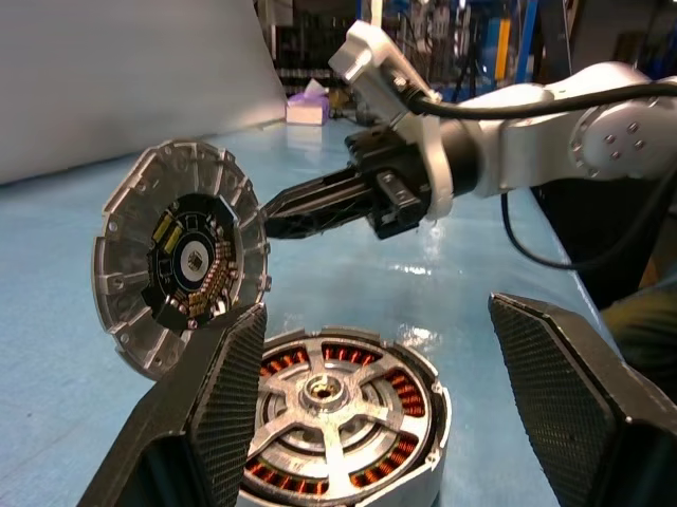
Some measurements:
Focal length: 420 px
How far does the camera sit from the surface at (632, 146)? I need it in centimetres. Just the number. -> 22.7
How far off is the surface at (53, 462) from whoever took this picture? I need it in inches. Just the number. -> 6.6
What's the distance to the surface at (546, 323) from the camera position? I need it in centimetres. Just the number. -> 8.2
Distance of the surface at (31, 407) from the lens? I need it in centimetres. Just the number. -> 19.3
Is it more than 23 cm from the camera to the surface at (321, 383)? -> no
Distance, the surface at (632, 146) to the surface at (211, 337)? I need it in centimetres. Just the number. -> 24.9
